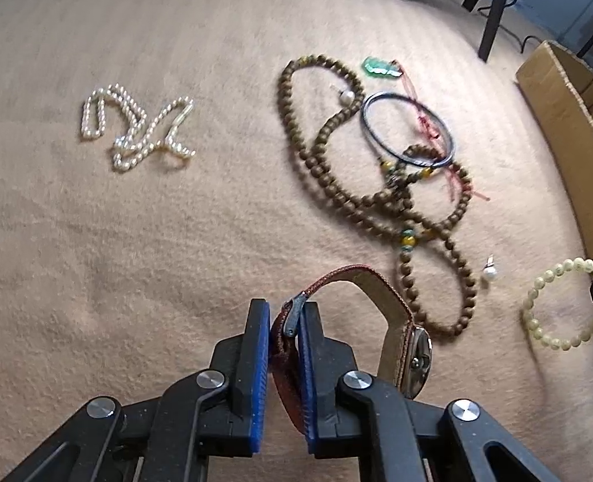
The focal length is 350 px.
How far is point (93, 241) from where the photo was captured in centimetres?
15.0

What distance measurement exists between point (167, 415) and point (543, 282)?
0.235 m

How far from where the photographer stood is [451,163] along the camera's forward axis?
223 millimetres

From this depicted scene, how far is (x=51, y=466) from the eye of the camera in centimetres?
4.4

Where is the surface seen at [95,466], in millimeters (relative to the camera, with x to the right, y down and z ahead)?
(-35, 41, 46)

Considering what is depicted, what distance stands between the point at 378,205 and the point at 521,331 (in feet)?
0.415

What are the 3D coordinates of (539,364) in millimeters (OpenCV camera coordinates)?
(161, 83, 182)

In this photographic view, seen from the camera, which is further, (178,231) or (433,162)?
(433,162)

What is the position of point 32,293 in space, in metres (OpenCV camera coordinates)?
(-0.125, 0.027, 0.132)

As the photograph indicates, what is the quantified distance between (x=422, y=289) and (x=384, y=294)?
0.052 meters

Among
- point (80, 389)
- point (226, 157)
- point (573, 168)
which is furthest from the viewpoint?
point (573, 168)

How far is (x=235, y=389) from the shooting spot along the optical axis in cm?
7.4

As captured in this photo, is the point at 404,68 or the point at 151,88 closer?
the point at 151,88

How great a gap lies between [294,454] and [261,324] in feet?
0.256

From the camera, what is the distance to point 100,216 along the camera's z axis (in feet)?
0.508

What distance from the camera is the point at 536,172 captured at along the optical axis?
25.1 centimetres

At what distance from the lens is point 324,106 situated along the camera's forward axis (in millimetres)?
216

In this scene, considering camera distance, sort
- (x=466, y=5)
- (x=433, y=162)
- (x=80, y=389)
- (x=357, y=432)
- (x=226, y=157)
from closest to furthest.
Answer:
1. (x=357, y=432)
2. (x=80, y=389)
3. (x=226, y=157)
4. (x=433, y=162)
5. (x=466, y=5)

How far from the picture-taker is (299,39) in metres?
0.241

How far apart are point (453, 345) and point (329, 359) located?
11.8 centimetres

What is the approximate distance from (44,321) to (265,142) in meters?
0.151

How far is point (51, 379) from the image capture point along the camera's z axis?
12.2 centimetres

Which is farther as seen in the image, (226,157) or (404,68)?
(404,68)
